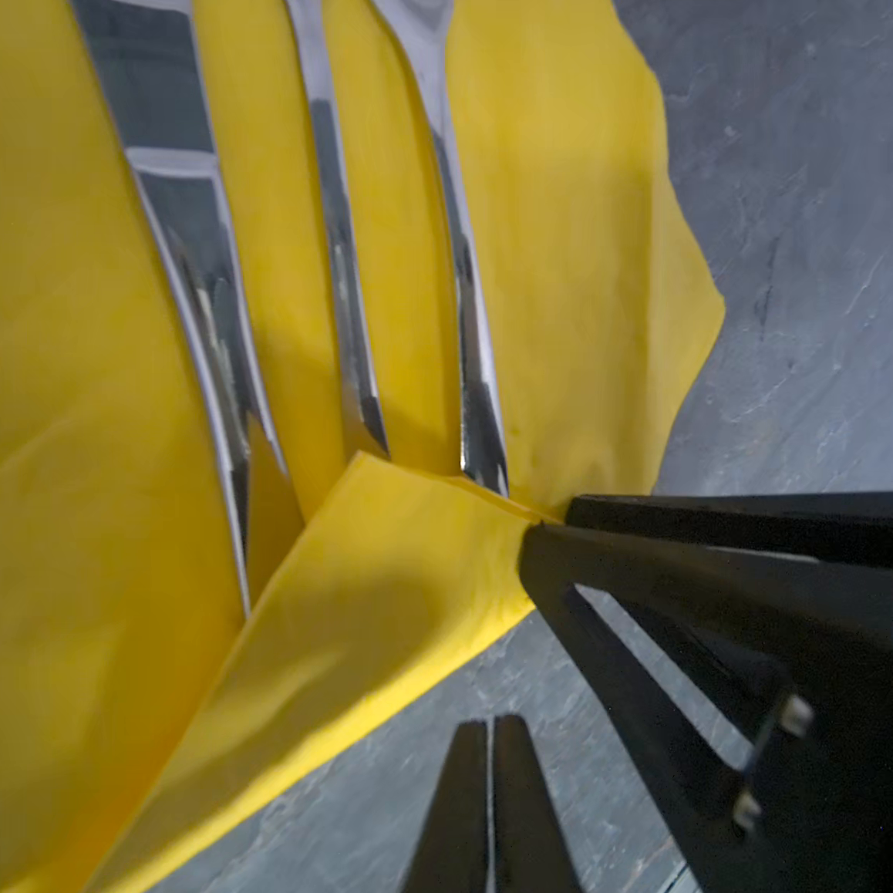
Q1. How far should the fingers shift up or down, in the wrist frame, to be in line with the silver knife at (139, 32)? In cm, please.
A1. Up: 10.3 centimeters.

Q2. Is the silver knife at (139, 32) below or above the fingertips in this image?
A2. Above.

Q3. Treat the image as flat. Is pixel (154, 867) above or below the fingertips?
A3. Below.

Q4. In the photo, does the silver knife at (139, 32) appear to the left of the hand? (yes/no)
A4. Yes.

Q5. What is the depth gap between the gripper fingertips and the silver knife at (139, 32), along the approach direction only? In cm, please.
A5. Around 2.4 centimeters.

